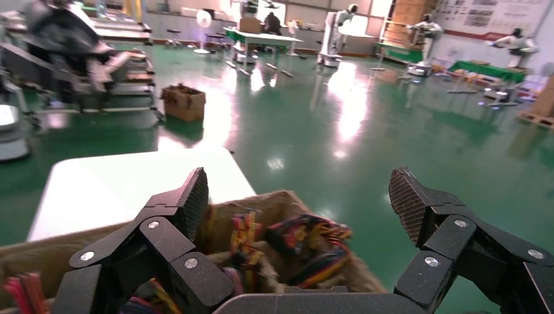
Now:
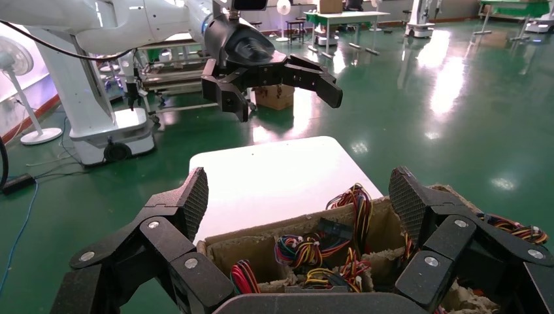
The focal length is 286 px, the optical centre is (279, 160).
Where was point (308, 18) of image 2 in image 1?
[228, 34]
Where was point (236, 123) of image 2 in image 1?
[138, 132]
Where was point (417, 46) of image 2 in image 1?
[327, 74]
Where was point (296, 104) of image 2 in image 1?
[206, 117]
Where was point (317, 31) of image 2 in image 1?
[236, 47]
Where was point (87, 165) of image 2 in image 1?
out of view
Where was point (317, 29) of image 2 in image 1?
[237, 46]
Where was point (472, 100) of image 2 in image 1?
[367, 125]
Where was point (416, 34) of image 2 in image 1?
[326, 63]
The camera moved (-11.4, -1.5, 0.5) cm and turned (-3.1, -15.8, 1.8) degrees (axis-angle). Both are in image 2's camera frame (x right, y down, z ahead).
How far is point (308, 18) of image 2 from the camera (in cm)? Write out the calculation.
In image 1: (228, 34)
Lens distortion: small
Without the rotation = (228, 34) rotated by (3.1, 15.8, -1.8) degrees = (303, 17)
Shift in x = 303 - 308 = -5 px, too small to triangulate
Depth: about 574.5 cm
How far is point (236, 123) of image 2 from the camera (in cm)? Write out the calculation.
In image 1: (138, 132)
Lens distortion: small
Without the rotation = (138, 132) rotated by (3.1, 15.8, -1.8) degrees = (225, 122)
Shift in x = 225 - 236 = -11 px
Pixels from centre = 225 - 279 = -54 px
Depth = (focal length * move right - pixels from centre * move ahead) / shift = (286 * (-11.4) - (-54) * 0.5) / (-11) = (-3260.4 - (-27)) / (-11) = -3233.4 / (-11) = 293.9 cm
